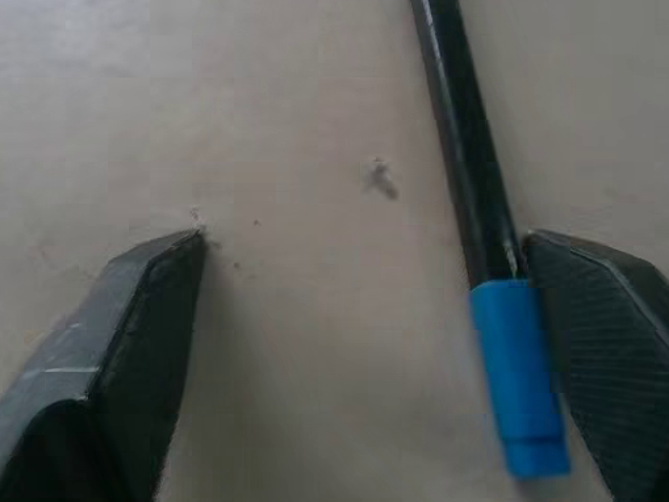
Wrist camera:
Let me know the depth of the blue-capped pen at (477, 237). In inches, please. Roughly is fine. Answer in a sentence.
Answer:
The blue-capped pen at (477, 237) is at a depth of 4 inches.
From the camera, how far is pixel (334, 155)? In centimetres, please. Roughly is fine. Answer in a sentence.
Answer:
The range from the camera to pixel (334, 155) is 11 centimetres.
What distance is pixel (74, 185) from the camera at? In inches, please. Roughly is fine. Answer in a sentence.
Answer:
The depth of pixel (74, 185) is 4 inches.
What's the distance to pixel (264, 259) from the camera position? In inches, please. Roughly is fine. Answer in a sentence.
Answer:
From the lens, pixel (264, 259) is about 4 inches away.
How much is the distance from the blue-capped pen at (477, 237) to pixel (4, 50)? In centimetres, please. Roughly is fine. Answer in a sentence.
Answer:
distance from the blue-capped pen at (477, 237) to pixel (4, 50) is roughly 11 centimetres
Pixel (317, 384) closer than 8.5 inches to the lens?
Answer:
Yes
